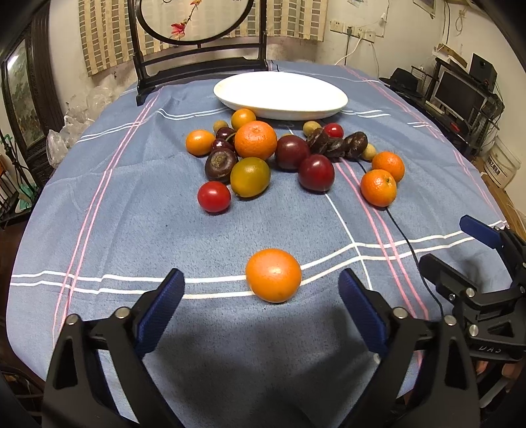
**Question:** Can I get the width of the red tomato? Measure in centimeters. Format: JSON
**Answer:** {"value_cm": 3.1}

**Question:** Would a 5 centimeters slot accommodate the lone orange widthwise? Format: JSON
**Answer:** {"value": true}

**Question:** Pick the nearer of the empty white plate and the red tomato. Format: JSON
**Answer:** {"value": "red tomato"}

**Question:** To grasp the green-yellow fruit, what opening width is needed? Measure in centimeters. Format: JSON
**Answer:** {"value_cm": 4.1}

